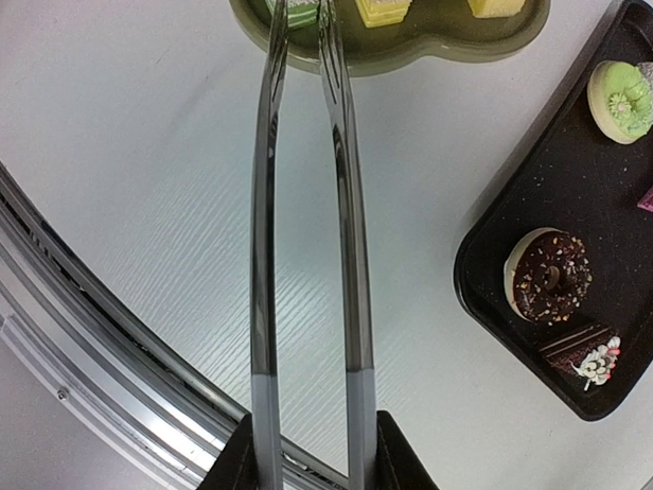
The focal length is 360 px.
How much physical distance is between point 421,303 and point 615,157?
21.2 centimetres

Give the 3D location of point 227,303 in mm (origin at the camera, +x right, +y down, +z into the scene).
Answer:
(-69, 41, 246)

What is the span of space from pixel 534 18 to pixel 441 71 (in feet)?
0.316

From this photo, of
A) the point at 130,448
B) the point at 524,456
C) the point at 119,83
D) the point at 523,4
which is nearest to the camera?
the point at 523,4

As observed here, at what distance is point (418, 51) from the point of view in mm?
220

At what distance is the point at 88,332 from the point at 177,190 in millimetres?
135

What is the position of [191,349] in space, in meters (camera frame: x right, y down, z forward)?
(-0.100, 0.078, 0.250)

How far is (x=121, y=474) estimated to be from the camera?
253mm

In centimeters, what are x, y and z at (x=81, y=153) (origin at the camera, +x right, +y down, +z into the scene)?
(-18.8, -7.0, 23.0)

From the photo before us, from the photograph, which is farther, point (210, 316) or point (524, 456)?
point (524, 456)

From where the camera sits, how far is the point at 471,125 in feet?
0.762

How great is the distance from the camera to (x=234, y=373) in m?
0.253

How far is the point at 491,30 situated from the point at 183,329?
31.5 cm

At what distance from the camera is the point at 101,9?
214mm

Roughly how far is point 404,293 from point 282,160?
12.2 centimetres

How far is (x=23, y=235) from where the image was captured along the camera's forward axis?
0.233 m

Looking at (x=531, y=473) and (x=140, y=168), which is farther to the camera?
(x=531, y=473)

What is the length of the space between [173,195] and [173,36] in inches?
4.70

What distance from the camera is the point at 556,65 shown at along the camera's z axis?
226mm

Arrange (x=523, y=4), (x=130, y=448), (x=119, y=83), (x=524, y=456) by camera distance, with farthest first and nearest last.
1. (x=524, y=456)
2. (x=130, y=448)
3. (x=119, y=83)
4. (x=523, y=4)

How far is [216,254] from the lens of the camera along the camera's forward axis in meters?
0.241

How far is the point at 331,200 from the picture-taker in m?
0.238

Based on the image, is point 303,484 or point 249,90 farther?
point 303,484
